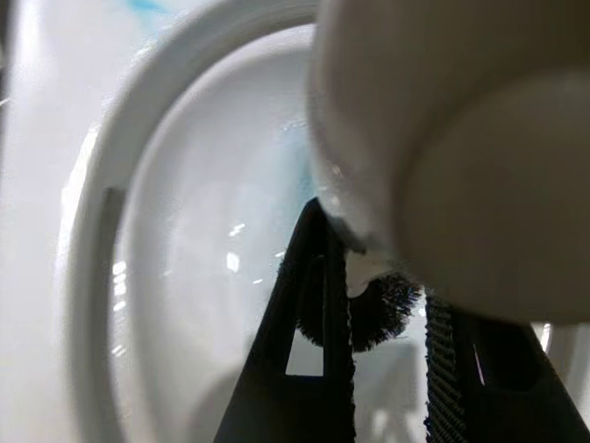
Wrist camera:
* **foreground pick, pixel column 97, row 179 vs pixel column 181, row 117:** Pixel column 97, row 179.
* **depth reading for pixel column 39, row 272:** 0.30m.
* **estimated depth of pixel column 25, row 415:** 0.29m.
